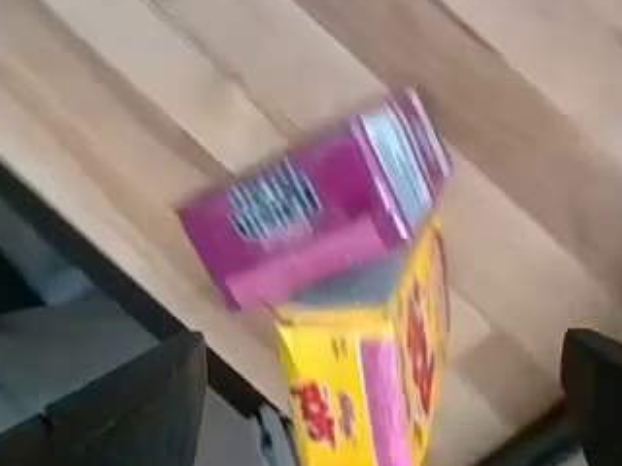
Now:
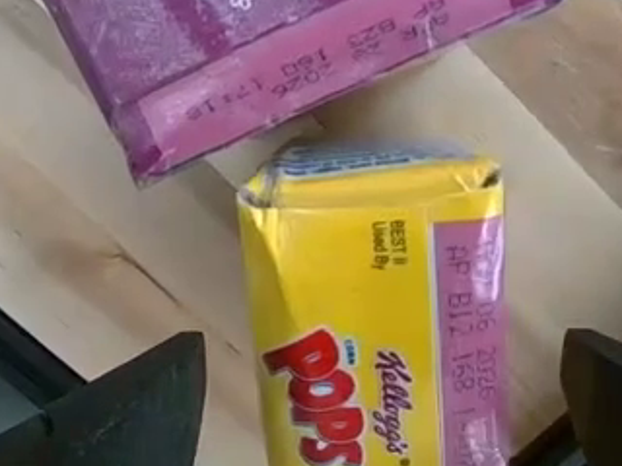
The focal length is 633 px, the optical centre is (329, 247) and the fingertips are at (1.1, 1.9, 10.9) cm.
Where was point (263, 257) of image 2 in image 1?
[285, 348]
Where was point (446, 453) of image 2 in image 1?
[373, 442]
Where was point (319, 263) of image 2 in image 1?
[310, 351]
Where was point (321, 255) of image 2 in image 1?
[310, 348]
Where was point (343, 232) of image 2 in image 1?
[319, 339]
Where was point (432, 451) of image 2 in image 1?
[367, 440]
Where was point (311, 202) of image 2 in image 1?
[305, 326]
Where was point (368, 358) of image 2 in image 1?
[334, 395]
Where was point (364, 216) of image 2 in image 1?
[328, 332]
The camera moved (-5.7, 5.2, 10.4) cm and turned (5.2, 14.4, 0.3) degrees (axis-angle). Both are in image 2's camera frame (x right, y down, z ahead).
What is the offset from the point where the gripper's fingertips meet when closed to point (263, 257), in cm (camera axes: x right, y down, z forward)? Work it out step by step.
In image 1: (285, 348)
Lens distortion: small
With the camera's turn undone = (285, 348) rotated by (-5.2, -14.4, -0.3) degrees = (117, 416)
Disparity in y = 416 - 257 = 159 px
Pixels from centre = 416 - 247 = 169 px
Depth = (focal length * move down - pixels from centre * move ahead) / disparity = (633 * 5.2 - 169 * 10.4) / 159 = (3291.6 - 1757.6) / 159 = 1534 / 159 = 9.6 cm
Right of the camera = (x - centre x) * depth / focal length = (263 - 329) * 9.6 / 633 = -1.0 cm
Down from the camera = (y - centre y) * depth / focal length = (257 - 247) * 9.6 / 633 = 0.2 cm
Offset = (right, down, depth) - fingertips = (-1.0, 0.2, 9.6) - (1.1, 1.9, 10.9) = (-2.1, -1.7, -1.3) cm
If I closed now, would that point be between the fingertips? no
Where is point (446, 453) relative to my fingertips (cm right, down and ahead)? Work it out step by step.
In image 1: (373, 442)
Lens distortion: small
With the camera's turn undone = (373, 442) rotated by (-5.2, -14.4, -0.3) degrees = (212, 511)
Disparity in x = 212 - 446 = -234 px
Pixels from centre = 212 - 329 = -117 px
Depth = (focal length * move right - pixels from centre * move ahead) / disparity = (633 * (-5.7) - (-117) * 10.4) / (-234) = (-3608.1 - (-1216.8)) / (-234) = -2391.3 / (-234) = 10.2 cm
Right of the camera = (x - centre x) * depth / focal length = (446 - 329) * 10.2 / 633 = 1.9 cm
Down from the camera = (y - centre y) * depth / focal length = (453 - 247) * 10.2 / 633 = 3.3 cm
Offset = (right, down, depth) - fingertips = (1.9, 3.3, 10.2) - (1.1, 1.9, 10.9) = (0.8, 1.4, -0.7) cm
If I closed now, would that point be between the fingertips? maybe
